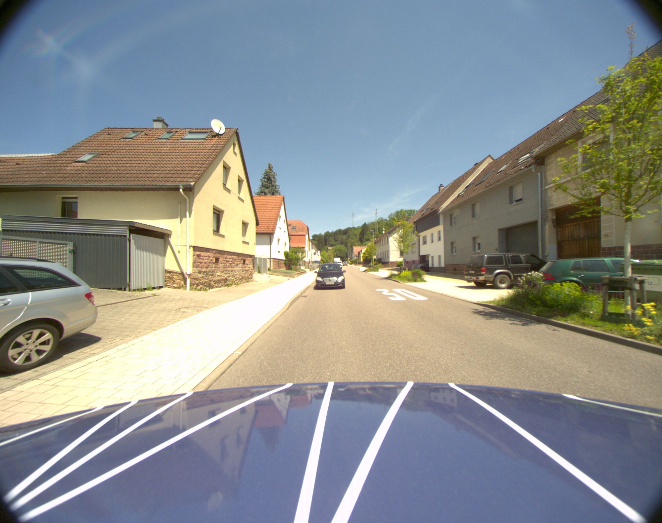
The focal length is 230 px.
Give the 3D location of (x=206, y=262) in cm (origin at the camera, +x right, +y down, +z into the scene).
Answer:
(-600, 5, 1132)

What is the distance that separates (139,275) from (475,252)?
22.2 metres

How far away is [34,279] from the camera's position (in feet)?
10.6

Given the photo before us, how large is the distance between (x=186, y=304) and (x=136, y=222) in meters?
5.30

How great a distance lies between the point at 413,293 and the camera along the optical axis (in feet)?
39.3

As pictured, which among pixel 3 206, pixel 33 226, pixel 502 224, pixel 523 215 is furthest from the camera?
pixel 502 224

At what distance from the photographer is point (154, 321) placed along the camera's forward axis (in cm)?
584

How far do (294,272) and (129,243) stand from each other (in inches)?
584

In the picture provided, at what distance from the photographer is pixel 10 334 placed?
280 centimetres

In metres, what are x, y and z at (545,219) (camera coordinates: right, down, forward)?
(11.92, -2.32, 13.09)

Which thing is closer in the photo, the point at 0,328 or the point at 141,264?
the point at 0,328

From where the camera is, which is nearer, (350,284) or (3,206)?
(3,206)

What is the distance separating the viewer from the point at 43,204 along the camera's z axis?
1030 centimetres

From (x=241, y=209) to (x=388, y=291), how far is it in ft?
35.2

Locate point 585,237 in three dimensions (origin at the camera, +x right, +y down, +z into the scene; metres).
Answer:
(12.48, -1.16, 11.52)

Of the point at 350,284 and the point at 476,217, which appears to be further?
the point at 476,217

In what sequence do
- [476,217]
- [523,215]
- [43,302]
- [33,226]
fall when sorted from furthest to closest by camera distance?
[476,217]
[523,215]
[33,226]
[43,302]

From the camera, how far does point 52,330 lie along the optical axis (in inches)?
128

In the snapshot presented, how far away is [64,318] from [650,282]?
41.2 ft

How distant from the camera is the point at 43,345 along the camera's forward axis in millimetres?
3113

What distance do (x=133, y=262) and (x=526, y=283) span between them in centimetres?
1314

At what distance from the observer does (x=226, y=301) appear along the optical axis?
8.91m

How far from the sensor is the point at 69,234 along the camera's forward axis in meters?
8.27
